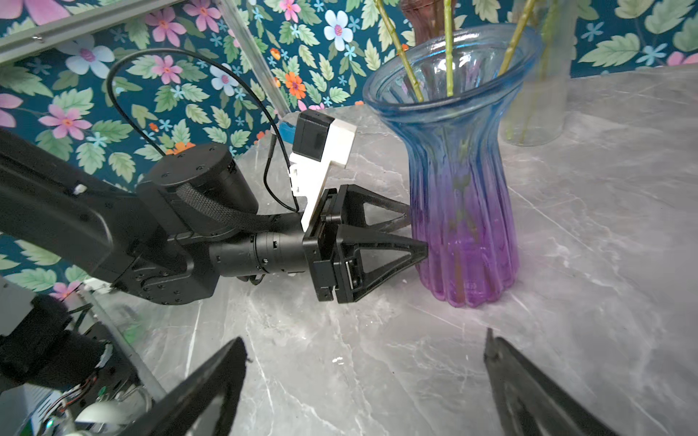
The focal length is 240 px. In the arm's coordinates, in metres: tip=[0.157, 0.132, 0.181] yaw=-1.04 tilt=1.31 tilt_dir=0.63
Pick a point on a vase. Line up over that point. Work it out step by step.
Vase: at (461, 218)
Spot straight below the gripper: (434, 427)
Offset right in the image ~ 0.063 m
Offset up in the image ~ 0.108 m
Image right, in the arm's axes = (cos(yaw), sin(yaw)) = (cos(-1.04), sin(-1.04)) = (0.506, -0.862)
Image up, in the arm's axes = (-sin(yaw), cos(yaw)) = (0.862, 0.506)
Move = offset right * image right + offset up * image up = 0.063 * (0.506, -0.862) + 0.108 * (0.862, 0.506) = (0.125, 0.000) m
Target = tip + move = (0.157, 0.132) + (0.125, 0.000) = (0.282, 0.132) m
Length of the move = sqrt(0.125**2 + 0.000**2) = 0.125 m
Lined up before the move (within 0.02 m)? 0.125 >= 0.02, so no
